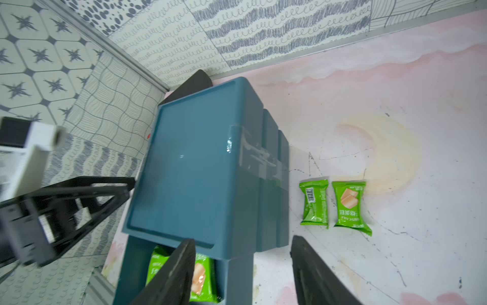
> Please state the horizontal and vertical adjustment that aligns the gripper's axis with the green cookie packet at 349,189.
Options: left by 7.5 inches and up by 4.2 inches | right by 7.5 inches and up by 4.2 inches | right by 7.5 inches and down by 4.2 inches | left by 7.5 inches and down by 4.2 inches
right by 7.5 inches and down by 4.2 inches
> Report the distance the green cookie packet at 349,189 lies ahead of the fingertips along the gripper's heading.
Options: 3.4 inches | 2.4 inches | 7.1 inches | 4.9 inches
7.1 inches
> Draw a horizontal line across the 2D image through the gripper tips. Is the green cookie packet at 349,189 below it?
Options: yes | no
no
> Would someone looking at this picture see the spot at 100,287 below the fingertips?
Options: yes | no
yes
